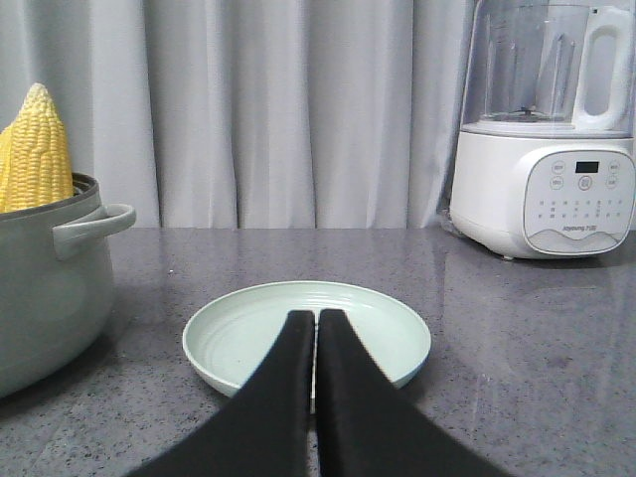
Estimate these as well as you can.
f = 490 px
lateral correction for the pot at pixel x=56, y=268: left
range to the pot at pixel x=56, y=268 (cm): 33.9
